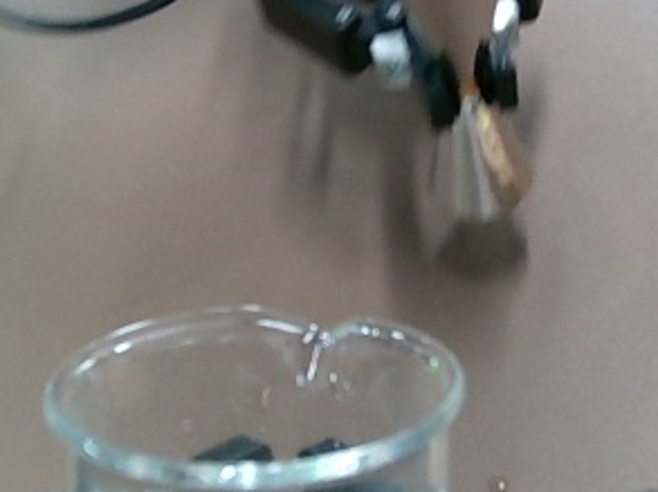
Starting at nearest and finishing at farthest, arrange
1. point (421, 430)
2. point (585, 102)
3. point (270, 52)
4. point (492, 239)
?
point (421, 430) < point (492, 239) < point (585, 102) < point (270, 52)

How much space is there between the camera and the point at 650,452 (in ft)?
1.02

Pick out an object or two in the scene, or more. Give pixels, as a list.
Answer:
- beaker (250, 484)

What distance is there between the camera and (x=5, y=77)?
0.56 meters

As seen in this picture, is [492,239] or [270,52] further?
[270,52]

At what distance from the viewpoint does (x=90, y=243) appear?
0.45 meters

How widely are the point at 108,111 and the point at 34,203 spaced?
0.07m

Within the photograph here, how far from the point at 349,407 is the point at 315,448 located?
0.11 m

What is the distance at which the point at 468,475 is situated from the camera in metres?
0.33

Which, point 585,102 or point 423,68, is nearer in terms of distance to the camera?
point 423,68

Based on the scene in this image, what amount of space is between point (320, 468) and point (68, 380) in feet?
0.72

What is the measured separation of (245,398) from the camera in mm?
315

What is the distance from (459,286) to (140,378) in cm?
13.6

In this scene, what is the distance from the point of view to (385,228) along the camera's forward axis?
40.2 cm

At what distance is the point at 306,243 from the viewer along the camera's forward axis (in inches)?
16.21

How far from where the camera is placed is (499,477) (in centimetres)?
32.4

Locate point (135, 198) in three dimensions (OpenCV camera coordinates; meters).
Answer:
(-0.102, -0.026, 0.464)

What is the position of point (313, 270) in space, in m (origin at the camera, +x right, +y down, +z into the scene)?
(-0.007, 0.010, 0.401)
